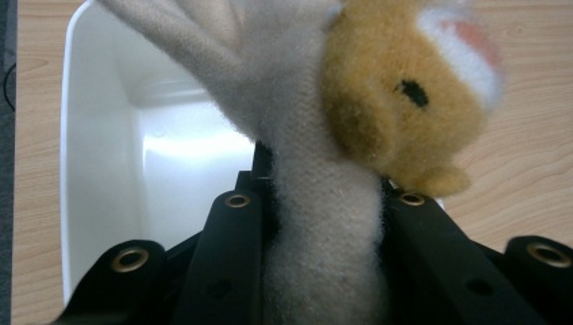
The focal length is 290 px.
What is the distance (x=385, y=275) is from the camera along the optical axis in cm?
7.2

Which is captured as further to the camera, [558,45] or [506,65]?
[558,45]

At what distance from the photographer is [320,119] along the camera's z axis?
0.073 m

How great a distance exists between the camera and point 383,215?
7.6 cm

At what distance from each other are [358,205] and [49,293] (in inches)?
9.34

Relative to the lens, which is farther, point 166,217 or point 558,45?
point 558,45

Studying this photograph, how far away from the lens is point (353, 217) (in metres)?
0.072

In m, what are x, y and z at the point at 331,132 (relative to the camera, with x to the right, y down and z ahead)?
(0.011, -0.008, 0.073)

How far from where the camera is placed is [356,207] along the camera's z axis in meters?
0.073

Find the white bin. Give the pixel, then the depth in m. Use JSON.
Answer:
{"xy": [107, 156], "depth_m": 0.231}

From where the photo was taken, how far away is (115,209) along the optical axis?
0.225 m

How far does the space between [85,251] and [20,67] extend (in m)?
0.168

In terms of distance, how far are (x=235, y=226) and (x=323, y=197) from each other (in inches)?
0.88

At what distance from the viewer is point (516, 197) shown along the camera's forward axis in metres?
0.312

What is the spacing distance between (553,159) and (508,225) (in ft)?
0.374

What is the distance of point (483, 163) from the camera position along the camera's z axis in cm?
31.7

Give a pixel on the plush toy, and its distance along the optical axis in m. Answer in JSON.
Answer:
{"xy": [325, 229], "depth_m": 0.073}

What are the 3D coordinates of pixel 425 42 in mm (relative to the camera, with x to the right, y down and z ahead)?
(31, -27, 66)

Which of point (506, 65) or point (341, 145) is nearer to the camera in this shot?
point (341, 145)
